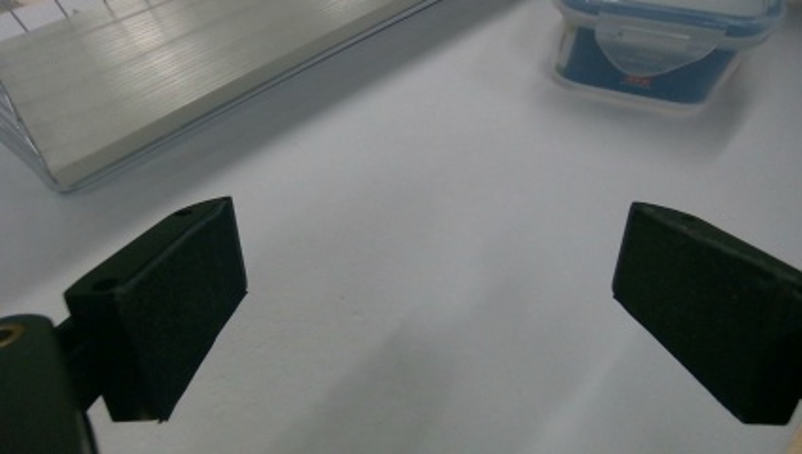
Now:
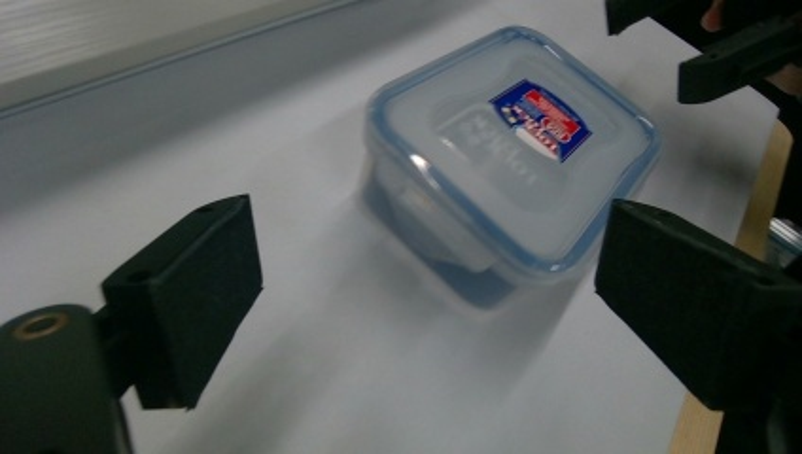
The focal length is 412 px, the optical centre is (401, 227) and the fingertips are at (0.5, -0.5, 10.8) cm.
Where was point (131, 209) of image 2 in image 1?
[322, 145]
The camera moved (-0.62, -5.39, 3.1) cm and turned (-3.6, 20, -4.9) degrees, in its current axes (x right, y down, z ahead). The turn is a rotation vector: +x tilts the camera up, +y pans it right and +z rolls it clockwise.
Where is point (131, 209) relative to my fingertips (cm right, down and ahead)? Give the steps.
Match in image 1: (322, 145)
Lens distortion: small
With the camera's turn undone = (322, 145) rotated by (3.6, -20, 4.9) degrees = (162, 89)
Shift in y = 89 − 209 = -120 px
Pixels from centre = 89 − 227 = -138 px
Depth = (focal length × move down − pixels from centre × move ahead) ÷ shift = (412 × (-5.39) − (-138) × 3.1) ÷ (-120) = (-2220.68 − (-427.8)) ÷ (-120) = -1792.88 ÷ (-120) = 14.9 cm
Right of the camera = (x − centre x) × depth ÷ focal length = (131 − 401) × 14.9 ÷ 412 = -9.8 cm
Down from the camera = (y − centre y) × depth ÷ focal length = (209 − 227) × 14.9 ÷ 412 = -0.7 cm
Offset = (right, down, depth) − fingertips = (-9.8, -0.7, 14.9) − (0.5, -0.5, 10.8) = (-10.3, -0.2, 4.1) cm
Is that point where the fingertips would close? no
